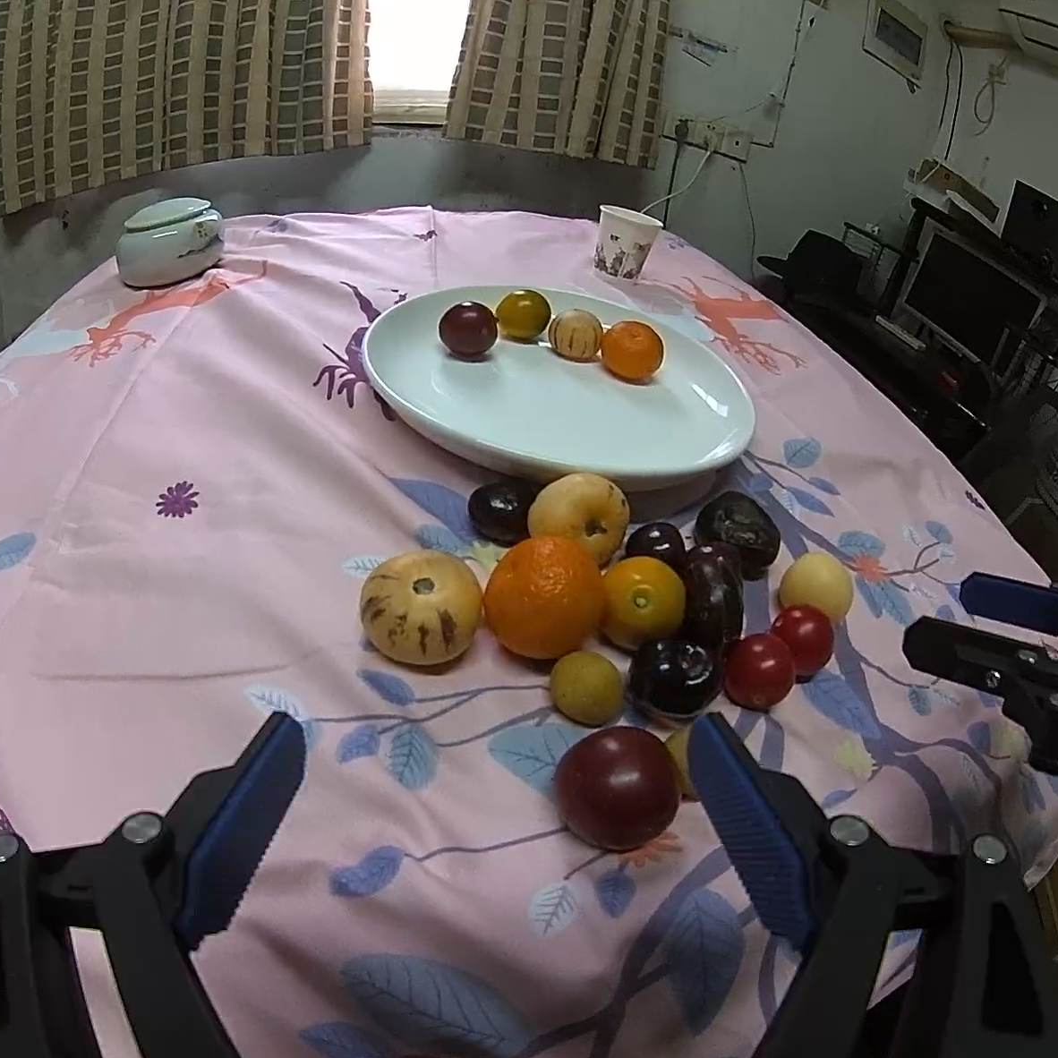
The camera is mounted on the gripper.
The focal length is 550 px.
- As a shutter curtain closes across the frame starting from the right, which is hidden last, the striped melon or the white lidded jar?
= the white lidded jar
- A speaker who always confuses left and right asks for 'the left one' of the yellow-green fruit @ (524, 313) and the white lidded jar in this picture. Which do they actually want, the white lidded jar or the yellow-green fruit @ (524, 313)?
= the yellow-green fruit
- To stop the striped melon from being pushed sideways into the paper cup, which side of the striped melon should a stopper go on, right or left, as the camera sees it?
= right
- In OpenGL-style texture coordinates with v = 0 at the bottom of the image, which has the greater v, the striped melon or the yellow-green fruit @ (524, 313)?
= the yellow-green fruit
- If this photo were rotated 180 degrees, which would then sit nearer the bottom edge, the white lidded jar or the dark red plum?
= the white lidded jar
